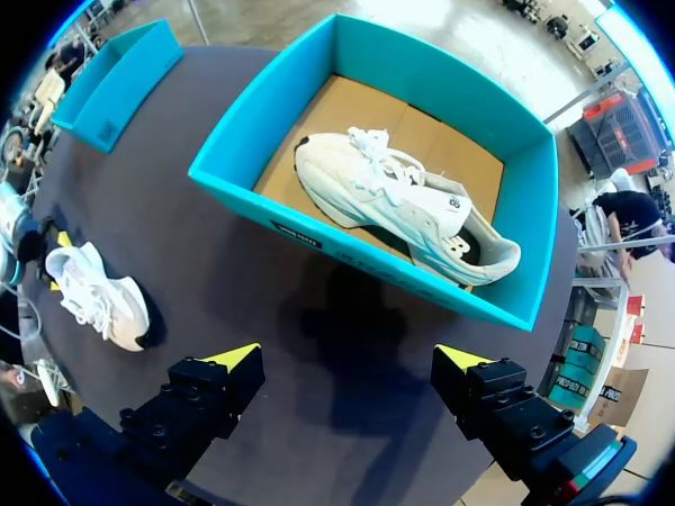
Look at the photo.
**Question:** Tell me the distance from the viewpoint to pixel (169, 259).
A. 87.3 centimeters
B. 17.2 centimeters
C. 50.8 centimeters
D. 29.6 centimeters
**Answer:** D.

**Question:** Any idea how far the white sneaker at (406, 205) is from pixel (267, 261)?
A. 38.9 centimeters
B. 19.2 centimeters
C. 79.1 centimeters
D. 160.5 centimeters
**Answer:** B.

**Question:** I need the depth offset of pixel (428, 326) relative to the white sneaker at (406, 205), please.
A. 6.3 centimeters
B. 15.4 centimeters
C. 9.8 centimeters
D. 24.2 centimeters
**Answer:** C.

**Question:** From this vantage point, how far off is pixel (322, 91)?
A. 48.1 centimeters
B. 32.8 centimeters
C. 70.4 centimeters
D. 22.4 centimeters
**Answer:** B.

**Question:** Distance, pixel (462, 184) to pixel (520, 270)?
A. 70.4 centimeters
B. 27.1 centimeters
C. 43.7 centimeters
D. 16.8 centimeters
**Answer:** D.

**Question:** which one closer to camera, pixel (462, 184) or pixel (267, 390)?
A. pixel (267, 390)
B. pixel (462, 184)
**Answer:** A.

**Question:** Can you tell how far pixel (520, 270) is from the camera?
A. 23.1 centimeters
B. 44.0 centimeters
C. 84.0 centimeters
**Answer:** A.

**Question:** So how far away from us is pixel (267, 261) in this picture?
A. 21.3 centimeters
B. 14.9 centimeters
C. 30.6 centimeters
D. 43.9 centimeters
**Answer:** C.

